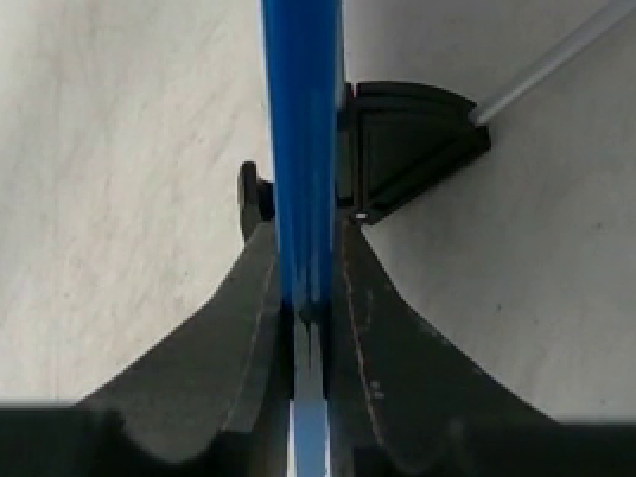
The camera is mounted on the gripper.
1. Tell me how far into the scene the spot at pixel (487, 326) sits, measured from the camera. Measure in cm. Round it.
21 centimetres
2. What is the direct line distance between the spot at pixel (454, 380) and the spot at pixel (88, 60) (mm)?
418 millimetres
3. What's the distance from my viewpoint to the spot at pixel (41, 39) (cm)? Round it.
55 centimetres
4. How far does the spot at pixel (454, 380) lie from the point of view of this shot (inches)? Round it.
3 inches
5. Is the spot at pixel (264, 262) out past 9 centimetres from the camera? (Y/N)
Y
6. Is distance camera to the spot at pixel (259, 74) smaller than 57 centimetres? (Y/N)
Y
